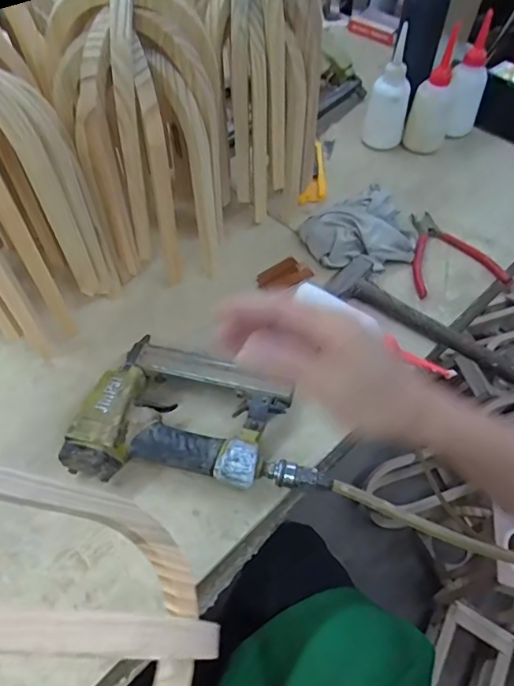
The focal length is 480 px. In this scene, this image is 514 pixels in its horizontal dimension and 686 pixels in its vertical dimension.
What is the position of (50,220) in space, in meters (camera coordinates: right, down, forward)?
(-0.184, -0.109, 0.425)

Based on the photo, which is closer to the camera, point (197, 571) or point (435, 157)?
point (197, 571)

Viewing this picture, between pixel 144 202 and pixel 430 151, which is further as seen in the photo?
pixel 430 151

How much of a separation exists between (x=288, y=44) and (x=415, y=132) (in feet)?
1.102

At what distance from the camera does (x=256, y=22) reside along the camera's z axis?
1.535 ft

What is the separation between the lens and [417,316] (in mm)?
536

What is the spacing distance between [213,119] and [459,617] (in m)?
0.925

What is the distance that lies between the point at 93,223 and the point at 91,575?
1.072 ft

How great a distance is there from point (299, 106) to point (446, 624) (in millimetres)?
927

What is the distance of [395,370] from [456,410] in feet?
0.191

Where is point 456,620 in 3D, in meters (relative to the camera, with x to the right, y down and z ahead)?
(0.366, 0.509, 0.876)

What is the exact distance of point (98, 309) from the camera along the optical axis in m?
0.568

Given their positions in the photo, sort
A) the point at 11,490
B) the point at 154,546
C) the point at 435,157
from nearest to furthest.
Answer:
1. the point at 11,490
2. the point at 154,546
3. the point at 435,157

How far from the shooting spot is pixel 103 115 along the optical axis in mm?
415

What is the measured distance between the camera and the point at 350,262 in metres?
0.601

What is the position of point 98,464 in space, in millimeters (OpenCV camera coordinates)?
(-136, 104, 411)

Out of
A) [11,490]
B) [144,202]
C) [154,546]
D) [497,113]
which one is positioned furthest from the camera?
[497,113]

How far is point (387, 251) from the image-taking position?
0.597 metres

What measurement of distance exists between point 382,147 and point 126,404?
58.4cm

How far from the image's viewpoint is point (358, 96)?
88.9 centimetres

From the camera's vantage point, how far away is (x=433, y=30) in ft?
2.423

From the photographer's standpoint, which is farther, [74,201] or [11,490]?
[74,201]

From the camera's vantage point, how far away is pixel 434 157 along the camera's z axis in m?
0.734
